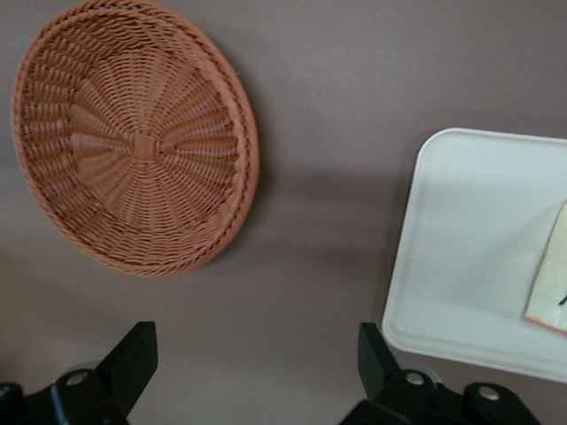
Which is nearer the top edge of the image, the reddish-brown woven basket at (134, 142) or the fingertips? the reddish-brown woven basket at (134, 142)
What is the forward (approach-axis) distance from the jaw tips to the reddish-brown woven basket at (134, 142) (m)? approx. 0.266 m
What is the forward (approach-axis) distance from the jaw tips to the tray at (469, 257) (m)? approx. 0.213 m
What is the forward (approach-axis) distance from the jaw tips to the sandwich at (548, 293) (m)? approx. 0.195 m
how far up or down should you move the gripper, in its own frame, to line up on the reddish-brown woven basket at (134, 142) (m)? up 0.098 m
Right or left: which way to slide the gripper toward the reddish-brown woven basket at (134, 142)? left
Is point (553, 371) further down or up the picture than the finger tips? down
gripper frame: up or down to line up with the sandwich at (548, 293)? down
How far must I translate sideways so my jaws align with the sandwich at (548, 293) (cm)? right 29.6 cm
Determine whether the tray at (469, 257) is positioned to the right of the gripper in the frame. yes
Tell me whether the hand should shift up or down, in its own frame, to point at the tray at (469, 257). down
